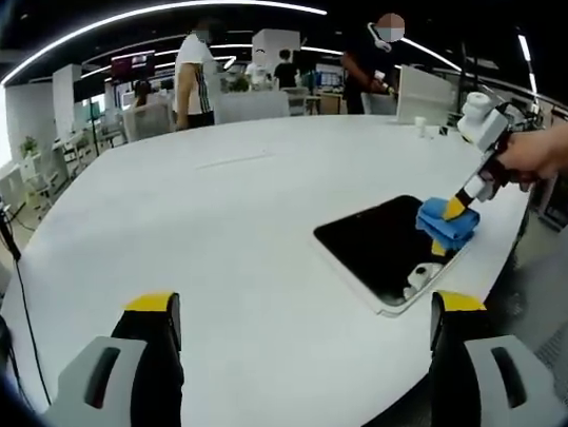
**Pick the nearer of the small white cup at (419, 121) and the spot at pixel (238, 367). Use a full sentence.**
Of the spot at pixel (238, 367) and the small white cup at (419, 121), the one nearer the lens is the spot at pixel (238, 367).

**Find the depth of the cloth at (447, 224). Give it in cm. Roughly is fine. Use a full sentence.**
The cloth at (447, 224) lies at roughly 27 cm from the camera.

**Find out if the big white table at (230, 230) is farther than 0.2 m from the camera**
yes

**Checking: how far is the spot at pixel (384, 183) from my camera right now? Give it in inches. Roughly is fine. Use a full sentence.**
Along the camera's viewing axis, the spot at pixel (384, 183) is 18 in out.

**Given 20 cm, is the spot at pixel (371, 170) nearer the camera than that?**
no

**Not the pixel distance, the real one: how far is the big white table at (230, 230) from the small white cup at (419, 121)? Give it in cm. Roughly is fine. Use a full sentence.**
The segment joining the big white table at (230, 230) and the small white cup at (419, 121) has a length of 111 cm.

